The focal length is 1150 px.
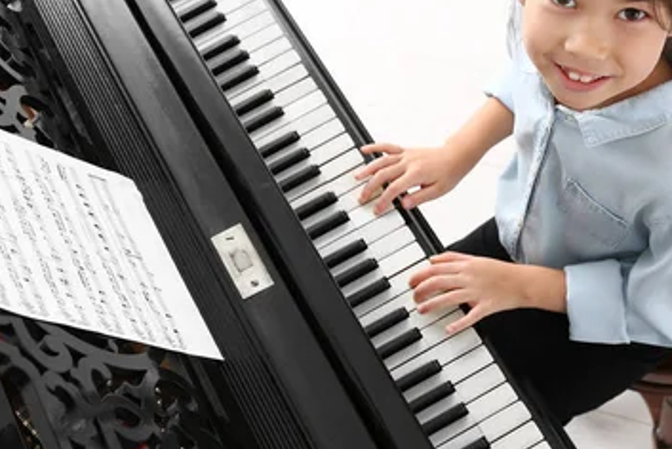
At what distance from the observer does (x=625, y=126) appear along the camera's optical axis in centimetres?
151

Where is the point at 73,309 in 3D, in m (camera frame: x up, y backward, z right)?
(-0.09, -1.18, -0.27)

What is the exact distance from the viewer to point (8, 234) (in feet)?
3.98

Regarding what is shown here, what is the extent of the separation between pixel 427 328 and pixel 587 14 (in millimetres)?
510

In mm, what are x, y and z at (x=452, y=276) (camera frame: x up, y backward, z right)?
(-73, -1605, 162)

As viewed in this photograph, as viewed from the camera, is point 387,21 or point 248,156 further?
point 387,21

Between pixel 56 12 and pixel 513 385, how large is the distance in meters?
0.85

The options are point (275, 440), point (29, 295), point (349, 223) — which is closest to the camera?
point (29, 295)

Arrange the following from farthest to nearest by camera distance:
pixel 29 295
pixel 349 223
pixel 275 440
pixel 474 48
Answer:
pixel 474 48, pixel 349 223, pixel 275 440, pixel 29 295

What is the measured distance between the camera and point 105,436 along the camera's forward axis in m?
1.19

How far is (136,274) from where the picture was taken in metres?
1.31

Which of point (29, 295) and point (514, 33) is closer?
point (29, 295)

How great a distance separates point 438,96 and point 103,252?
170 cm

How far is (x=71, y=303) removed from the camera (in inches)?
46.5

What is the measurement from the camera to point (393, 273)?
166 centimetres

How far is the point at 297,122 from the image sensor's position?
5.89ft

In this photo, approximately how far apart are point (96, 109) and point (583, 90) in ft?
2.20

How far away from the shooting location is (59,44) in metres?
1.66

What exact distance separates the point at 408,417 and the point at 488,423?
15 centimetres

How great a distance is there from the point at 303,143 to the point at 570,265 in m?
0.44

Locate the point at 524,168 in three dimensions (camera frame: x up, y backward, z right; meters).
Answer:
(0.09, -1.76, 0.29)

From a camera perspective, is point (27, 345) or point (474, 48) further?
point (474, 48)

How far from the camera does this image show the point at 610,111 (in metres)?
1.51
